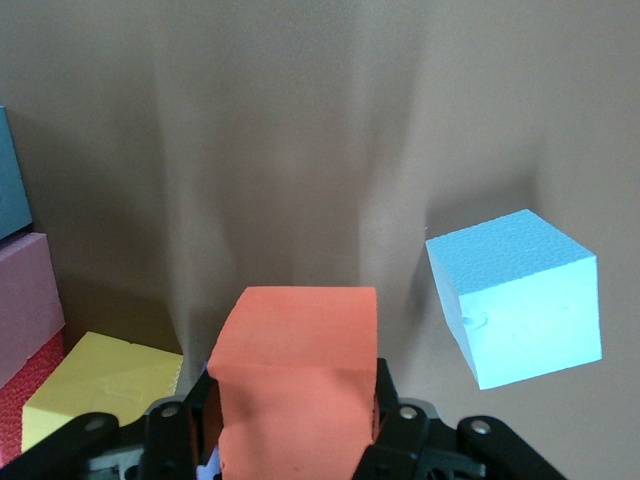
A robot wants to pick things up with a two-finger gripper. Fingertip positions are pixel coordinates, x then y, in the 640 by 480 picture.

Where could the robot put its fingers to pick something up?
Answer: [[441, 346], [572, 231]]

